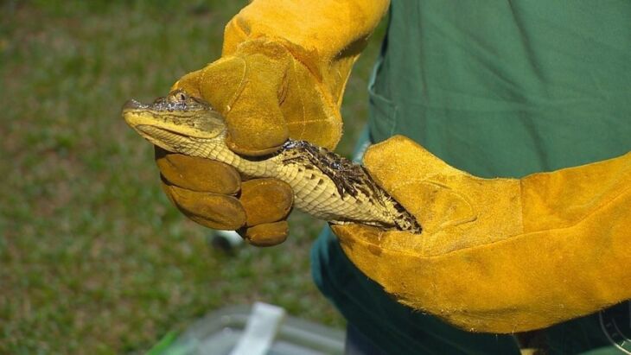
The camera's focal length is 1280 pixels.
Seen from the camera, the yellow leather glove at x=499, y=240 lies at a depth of 42.1 inches.
